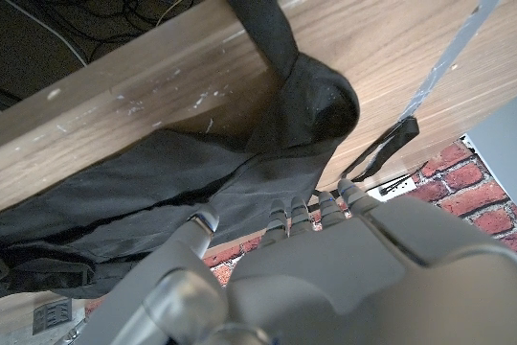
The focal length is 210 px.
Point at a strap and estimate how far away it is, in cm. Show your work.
Pixel: (258, 13)
Edge pixels: (254, 41), (286, 20)
Size in the image = sqrt((286 - 254)^2 + (41 - 20)^2) = 38 px
True size: about 1.7 cm
Depth = focal length * true size / size in the image = 210 * 1.7 / 38 = 9.4 cm
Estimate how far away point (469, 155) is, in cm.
68.5
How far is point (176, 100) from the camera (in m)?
0.120
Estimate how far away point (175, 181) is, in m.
0.198
